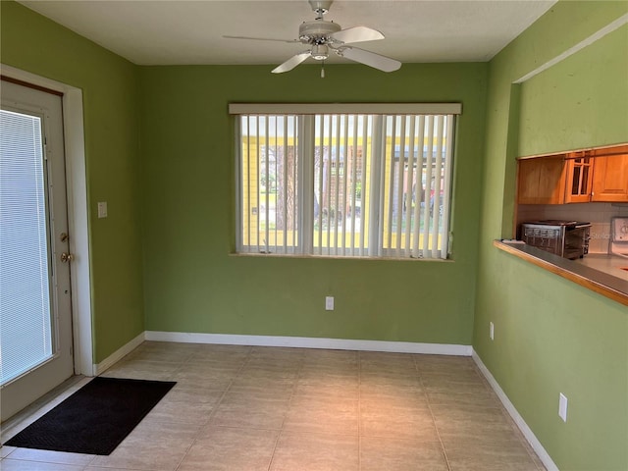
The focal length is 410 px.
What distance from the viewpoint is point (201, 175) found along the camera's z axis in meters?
3.63

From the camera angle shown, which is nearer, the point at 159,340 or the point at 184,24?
the point at 184,24

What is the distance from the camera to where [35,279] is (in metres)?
2.67

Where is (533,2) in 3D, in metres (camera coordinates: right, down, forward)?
(1.17, -1.24, 2.17)

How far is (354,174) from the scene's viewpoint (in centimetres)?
351

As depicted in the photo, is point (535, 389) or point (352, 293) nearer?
point (535, 389)

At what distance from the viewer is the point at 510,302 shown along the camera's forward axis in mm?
2758

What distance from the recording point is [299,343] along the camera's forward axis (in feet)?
12.2

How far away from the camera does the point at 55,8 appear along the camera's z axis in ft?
7.72

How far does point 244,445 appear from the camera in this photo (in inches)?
91.5

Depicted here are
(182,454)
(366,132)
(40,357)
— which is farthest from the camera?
(366,132)

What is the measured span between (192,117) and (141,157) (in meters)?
0.60

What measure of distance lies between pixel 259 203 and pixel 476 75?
6.93ft

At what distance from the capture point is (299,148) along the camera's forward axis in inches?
139

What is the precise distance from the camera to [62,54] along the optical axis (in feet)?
8.66

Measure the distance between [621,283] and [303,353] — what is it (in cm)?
251

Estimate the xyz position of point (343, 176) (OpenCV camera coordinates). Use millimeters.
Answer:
(260, -515, 3521)

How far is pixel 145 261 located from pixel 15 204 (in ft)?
4.64

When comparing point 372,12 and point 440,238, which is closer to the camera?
point 372,12

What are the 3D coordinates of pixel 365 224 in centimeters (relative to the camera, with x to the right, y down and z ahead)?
(45, -10, 357)

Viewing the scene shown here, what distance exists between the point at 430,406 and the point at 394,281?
113 cm

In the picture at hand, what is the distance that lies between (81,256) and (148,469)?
1.61 m

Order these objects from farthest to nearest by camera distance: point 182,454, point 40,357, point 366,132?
point 366,132, point 40,357, point 182,454
